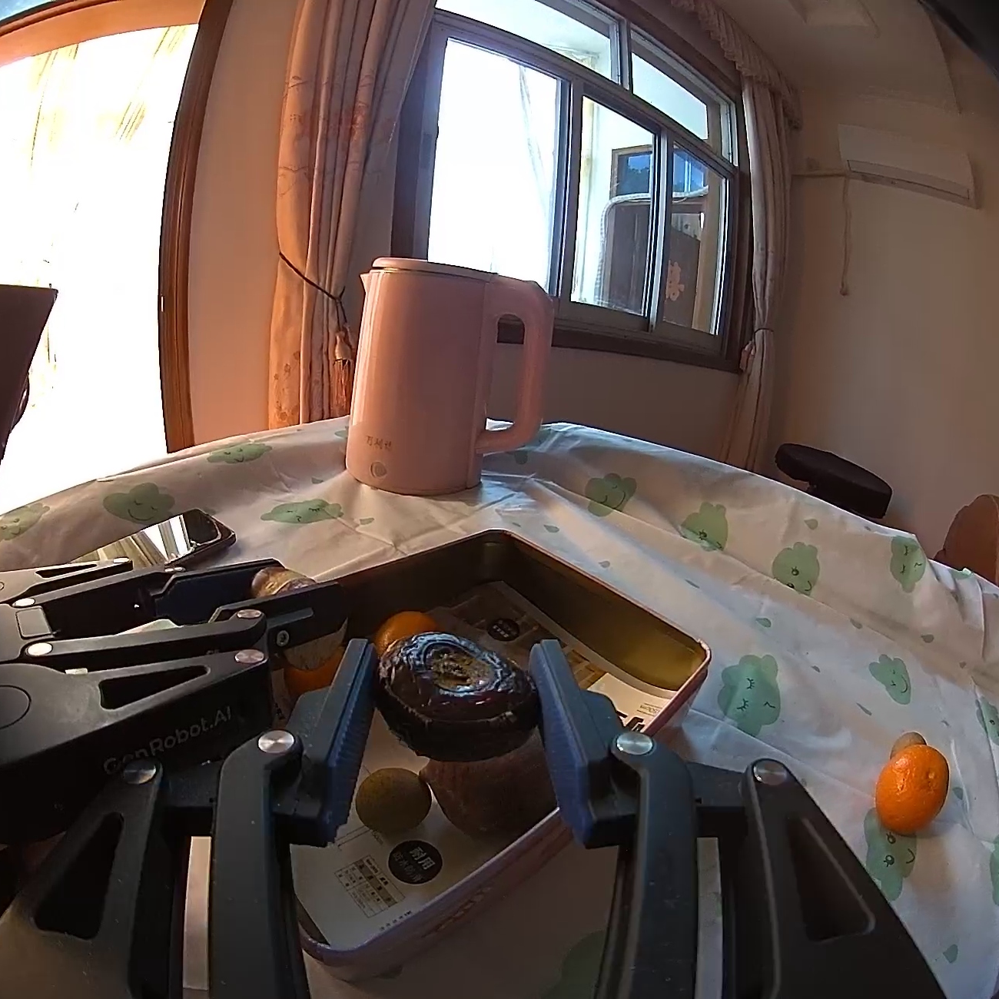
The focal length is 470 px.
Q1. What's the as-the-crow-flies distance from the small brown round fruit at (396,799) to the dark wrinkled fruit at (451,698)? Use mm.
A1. 70 mm

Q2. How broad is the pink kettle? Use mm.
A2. 173 mm

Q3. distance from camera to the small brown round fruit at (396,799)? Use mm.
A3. 143 mm

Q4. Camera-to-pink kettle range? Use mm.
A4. 422 mm

